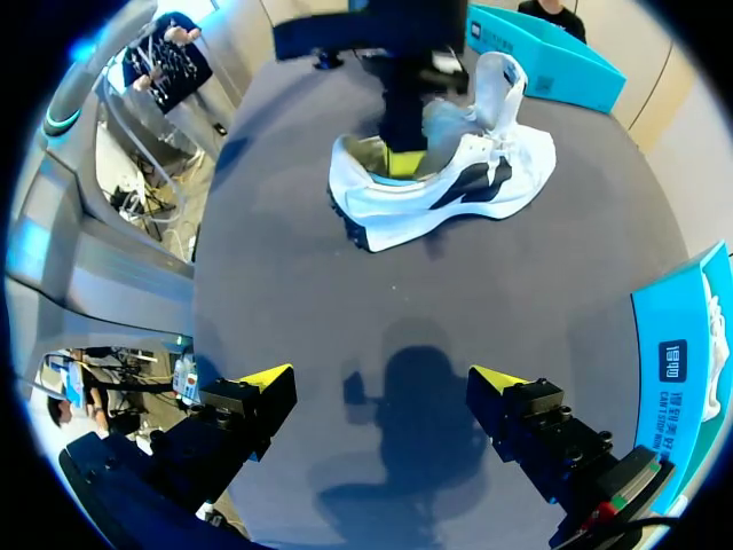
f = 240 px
When the spot at pixel (318, 426) and the spot at pixel (450, 178) are compared by camera distance, the farther is the spot at pixel (318, 426).
In camera coordinates, the spot at pixel (241, 358) has a depth of 259 mm.
The nearer to the camera, of the spot at pixel (325, 226) and the spot at pixel (372, 372), is the spot at pixel (372, 372).
The spot at pixel (363, 267) lies at roughly 264 mm from the camera.
